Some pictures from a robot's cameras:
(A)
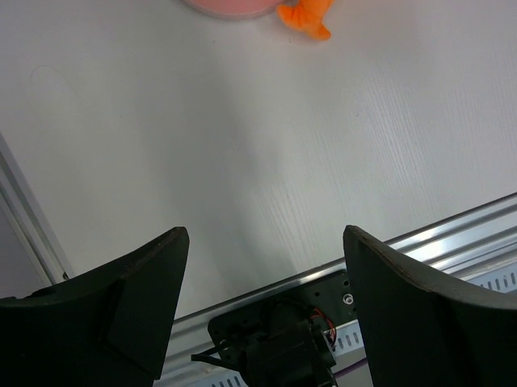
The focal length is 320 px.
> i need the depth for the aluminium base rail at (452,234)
41.0 centimeters
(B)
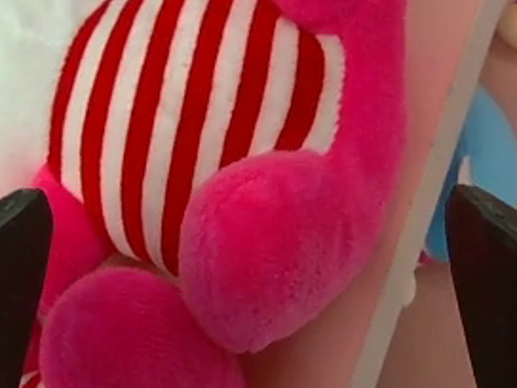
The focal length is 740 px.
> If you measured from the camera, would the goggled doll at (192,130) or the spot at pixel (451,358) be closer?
the goggled doll at (192,130)
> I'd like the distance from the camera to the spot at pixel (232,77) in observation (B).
17.1 centimeters
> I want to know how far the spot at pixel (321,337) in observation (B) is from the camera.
20.8 centimeters
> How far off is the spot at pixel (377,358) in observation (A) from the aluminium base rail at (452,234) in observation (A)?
37.3 centimeters
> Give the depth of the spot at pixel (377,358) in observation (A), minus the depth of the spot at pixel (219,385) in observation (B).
-6.9 centimeters
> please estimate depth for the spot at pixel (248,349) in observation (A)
31.0 centimeters
